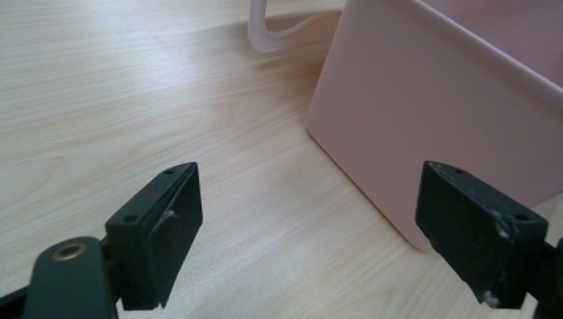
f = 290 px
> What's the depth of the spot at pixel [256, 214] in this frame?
Its depth is about 19.5 centimeters.
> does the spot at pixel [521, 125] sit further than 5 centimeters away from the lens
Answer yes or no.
yes
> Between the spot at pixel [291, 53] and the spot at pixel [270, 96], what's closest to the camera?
The spot at pixel [270, 96] sits closer.
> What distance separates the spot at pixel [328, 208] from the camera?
That's 21.2 centimeters.
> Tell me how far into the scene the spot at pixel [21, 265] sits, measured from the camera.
14.8 centimeters from the camera.
